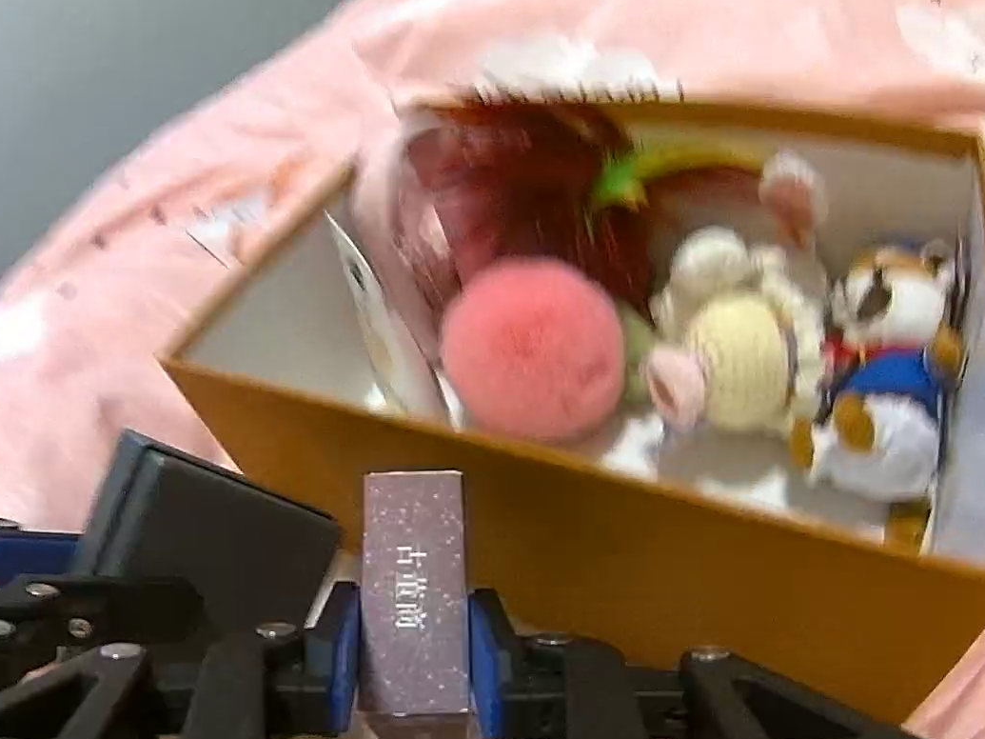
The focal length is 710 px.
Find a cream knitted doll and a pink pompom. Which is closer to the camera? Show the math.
Cream knitted doll: pixel (738, 315), depth ~ 25.6 cm
Pink pompom: pixel (532, 341), depth ~ 29.2 cm
Depths: 25.6 < 29.2
Closer to the camera: cream knitted doll
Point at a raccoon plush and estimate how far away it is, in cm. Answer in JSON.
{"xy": [896, 354], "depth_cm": 23.4}
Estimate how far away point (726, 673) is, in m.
0.084
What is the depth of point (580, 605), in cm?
23.8
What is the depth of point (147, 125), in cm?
134.2
